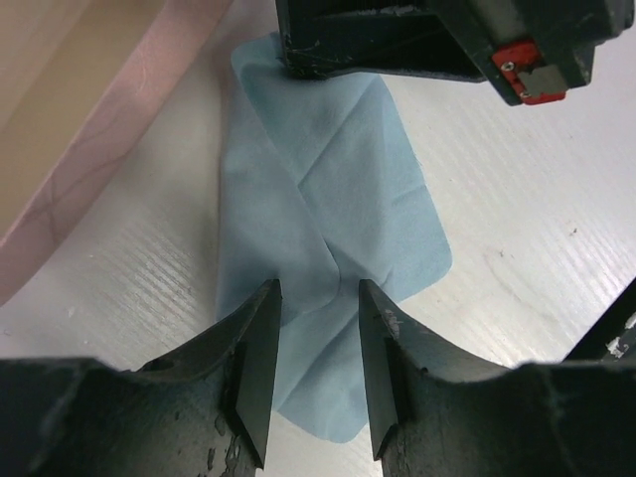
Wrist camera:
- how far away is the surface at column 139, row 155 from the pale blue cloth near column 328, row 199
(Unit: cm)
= 7.0
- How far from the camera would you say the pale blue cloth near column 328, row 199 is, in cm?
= 15.0
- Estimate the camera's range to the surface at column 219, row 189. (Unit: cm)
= 14.4
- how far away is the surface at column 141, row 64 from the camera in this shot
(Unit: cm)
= 8.8
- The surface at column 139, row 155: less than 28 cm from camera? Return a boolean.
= True
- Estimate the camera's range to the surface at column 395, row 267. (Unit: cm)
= 16.0
